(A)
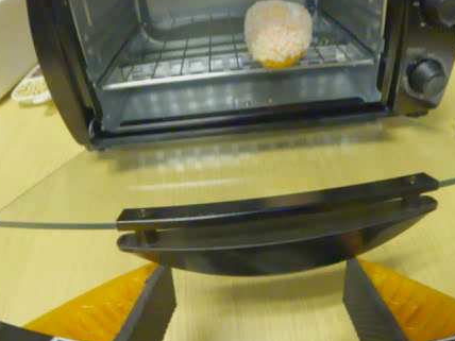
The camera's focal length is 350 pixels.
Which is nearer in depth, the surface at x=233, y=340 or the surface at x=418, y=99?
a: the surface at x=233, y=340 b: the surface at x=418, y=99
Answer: a
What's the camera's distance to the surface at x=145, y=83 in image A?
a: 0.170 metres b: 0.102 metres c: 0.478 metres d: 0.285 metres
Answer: d
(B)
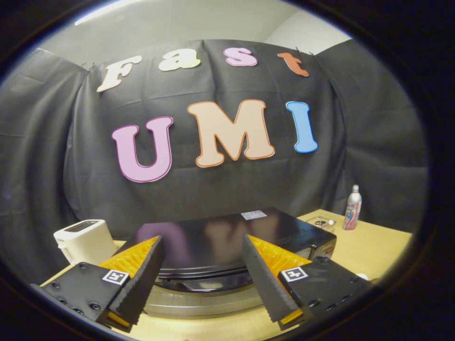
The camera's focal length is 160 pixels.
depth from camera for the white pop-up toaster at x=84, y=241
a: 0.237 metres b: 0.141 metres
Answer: a
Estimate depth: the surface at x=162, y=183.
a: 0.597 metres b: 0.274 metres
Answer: a
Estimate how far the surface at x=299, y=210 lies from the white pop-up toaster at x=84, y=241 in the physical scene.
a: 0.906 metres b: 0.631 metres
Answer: a
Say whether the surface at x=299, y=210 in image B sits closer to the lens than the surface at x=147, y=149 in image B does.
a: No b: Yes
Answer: a
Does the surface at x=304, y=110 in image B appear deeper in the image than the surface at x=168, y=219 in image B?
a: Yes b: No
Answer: a
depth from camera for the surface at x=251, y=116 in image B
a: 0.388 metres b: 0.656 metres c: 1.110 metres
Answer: b
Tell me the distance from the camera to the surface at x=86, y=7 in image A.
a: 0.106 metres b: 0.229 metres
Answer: b
